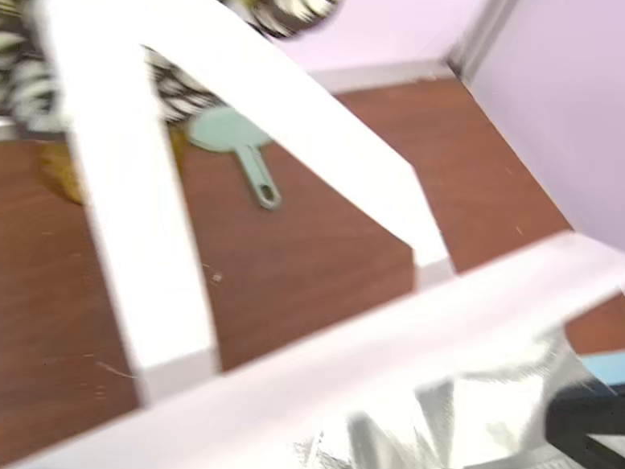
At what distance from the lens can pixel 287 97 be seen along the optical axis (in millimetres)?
206

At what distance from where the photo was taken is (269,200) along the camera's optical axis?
0.561 metres

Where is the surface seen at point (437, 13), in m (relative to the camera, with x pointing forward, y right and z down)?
(0.744, 0.169, -0.273)

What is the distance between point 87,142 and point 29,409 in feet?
0.968

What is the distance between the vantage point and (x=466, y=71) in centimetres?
81.5

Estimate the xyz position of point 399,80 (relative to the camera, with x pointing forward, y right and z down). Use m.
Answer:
(0.749, 0.119, -0.192)

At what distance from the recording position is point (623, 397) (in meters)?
0.205

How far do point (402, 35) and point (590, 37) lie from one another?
22.8cm

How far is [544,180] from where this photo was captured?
75.0 cm

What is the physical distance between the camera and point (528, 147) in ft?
2.512

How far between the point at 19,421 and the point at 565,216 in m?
0.667

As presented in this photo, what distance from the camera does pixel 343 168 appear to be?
213 millimetres

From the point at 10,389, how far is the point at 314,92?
1.087 ft

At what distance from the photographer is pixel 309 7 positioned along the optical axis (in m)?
0.364

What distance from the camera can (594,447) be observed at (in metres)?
0.214

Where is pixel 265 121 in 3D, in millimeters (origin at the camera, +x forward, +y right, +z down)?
(204, -17, -38)
